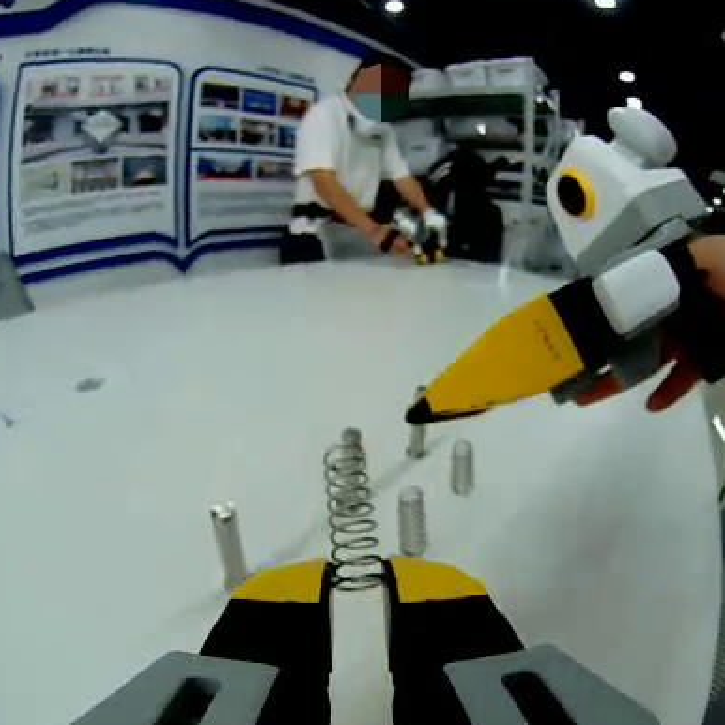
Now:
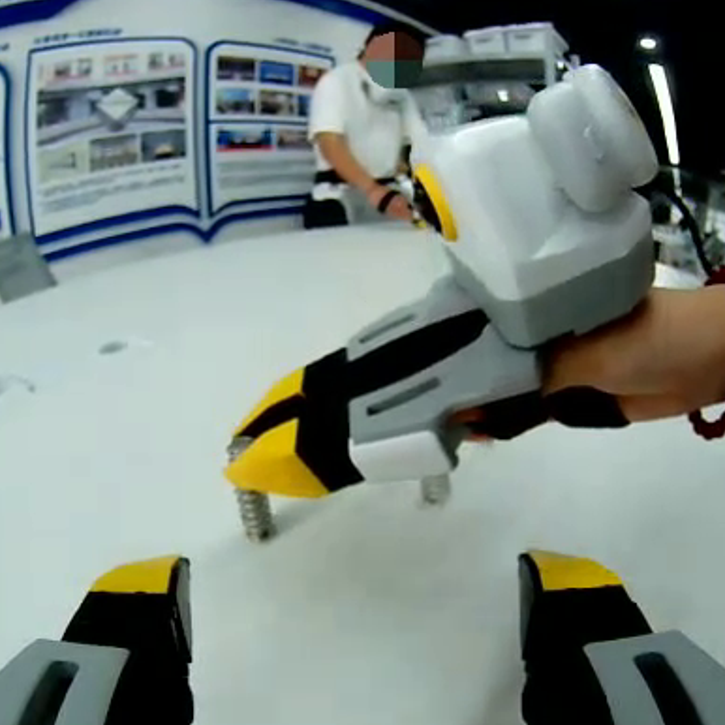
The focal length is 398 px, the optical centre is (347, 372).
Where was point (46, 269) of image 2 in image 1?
[23, 292]
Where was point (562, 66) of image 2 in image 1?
[541, 101]
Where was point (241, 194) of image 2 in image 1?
[218, 224]
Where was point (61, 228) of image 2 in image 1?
[39, 249]
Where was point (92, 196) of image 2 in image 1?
[72, 218]
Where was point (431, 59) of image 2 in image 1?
[414, 92]
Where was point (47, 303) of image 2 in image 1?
[25, 331]
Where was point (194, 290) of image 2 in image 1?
[172, 325]
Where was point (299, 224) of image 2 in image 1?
[275, 258]
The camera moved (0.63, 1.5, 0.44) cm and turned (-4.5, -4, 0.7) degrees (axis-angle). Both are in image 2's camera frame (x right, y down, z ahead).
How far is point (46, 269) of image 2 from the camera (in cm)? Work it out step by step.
Match in image 1: (23, 292)
Lens distortion: too large to triangulate
Depth ≈ 123.4 cm
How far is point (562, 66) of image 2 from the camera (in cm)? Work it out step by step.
Match in image 1: (541, 101)
Lens distortion: too large to triangulate
Depth ≈ 159.1 cm
